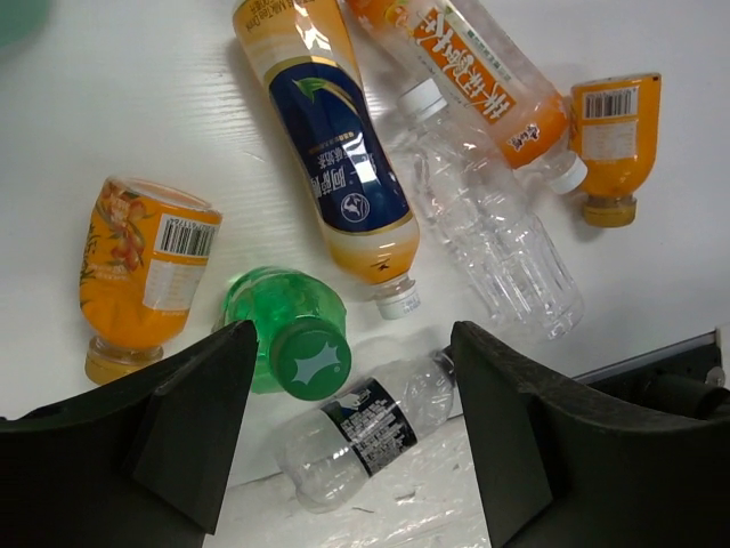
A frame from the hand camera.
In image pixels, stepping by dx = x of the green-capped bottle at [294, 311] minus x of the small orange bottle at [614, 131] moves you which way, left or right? Left.
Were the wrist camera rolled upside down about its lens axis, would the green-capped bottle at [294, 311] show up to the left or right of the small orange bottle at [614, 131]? Right.
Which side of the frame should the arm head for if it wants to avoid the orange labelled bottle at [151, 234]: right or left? Right.
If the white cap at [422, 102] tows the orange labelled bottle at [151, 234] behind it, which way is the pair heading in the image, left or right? Right.
